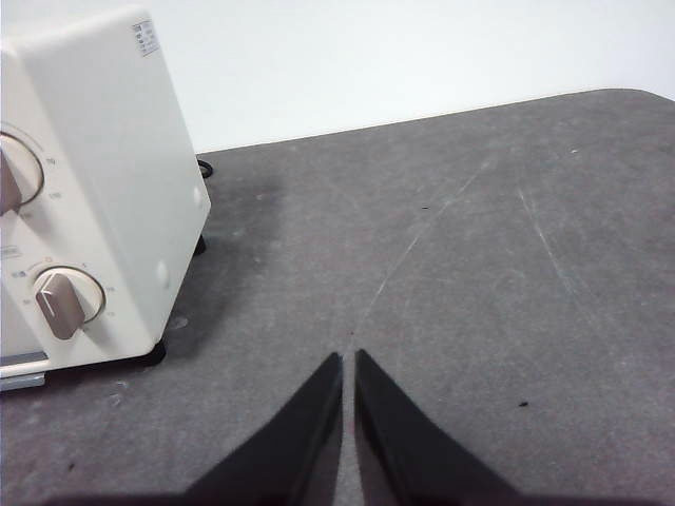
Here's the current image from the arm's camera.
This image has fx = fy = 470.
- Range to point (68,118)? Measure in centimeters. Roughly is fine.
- about 23 centimeters
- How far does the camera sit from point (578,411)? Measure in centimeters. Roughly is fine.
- about 25 centimeters
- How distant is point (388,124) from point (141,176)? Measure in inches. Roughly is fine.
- about 18 inches
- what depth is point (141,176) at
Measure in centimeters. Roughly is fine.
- about 30 centimeters
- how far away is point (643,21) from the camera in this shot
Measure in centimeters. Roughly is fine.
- about 65 centimeters
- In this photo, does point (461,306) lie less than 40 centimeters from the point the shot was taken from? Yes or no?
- yes
